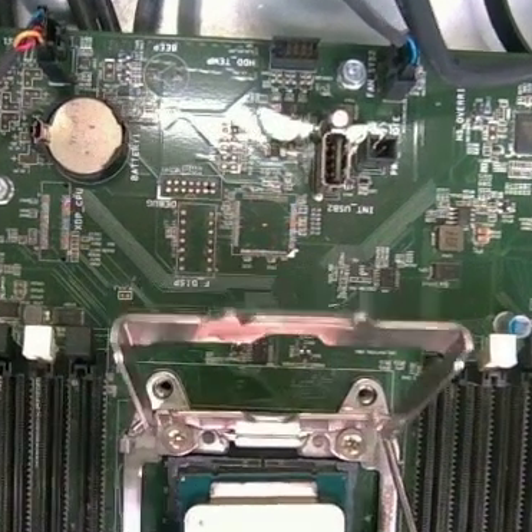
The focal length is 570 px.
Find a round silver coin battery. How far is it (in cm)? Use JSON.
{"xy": [88, 138], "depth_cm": 15.0}
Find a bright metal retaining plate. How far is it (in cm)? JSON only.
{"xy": [271, 330], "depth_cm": 15.9}
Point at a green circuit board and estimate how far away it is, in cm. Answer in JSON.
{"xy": [215, 228], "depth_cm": 15.8}
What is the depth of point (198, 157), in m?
0.157
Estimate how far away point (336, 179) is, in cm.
14.5
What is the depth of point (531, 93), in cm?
15.9
